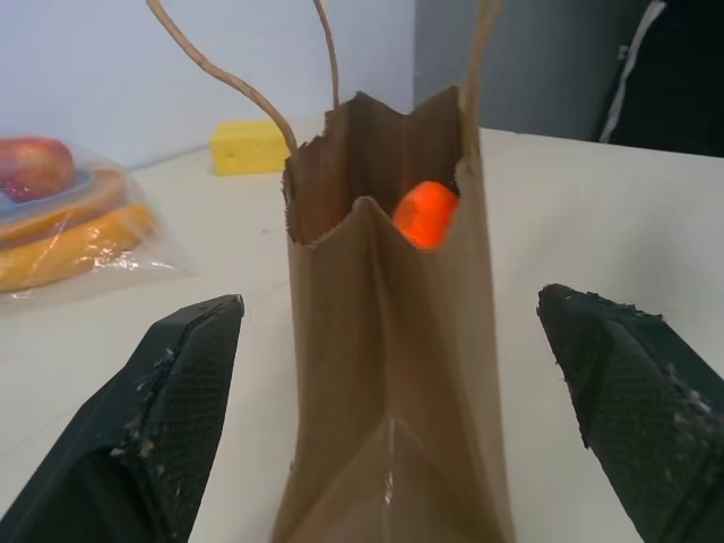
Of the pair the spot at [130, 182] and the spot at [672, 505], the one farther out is the spot at [130, 182].
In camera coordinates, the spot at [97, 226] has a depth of 38.3 centimetres.
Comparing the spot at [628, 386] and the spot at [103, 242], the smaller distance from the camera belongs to the spot at [628, 386].
